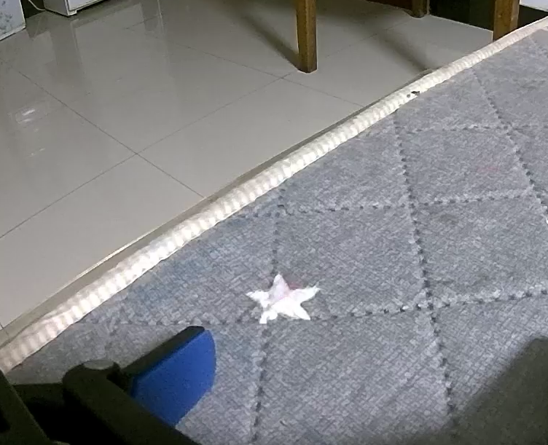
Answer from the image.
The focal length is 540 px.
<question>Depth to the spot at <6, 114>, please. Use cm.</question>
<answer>Depth: 199.3 centimetres.</answer>
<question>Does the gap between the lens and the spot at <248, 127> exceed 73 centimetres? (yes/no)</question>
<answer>yes</answer>
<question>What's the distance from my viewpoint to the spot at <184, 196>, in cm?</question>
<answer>That's 139.8 centimetres.</answer>
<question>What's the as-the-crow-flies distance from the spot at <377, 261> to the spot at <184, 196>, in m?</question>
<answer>About 1.247 metres, straight-line.</answer>
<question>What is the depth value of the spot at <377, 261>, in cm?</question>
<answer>Its depth is about 18.3 centimetres.</answer>
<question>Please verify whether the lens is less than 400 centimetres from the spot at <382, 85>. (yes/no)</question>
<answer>yes</answer>
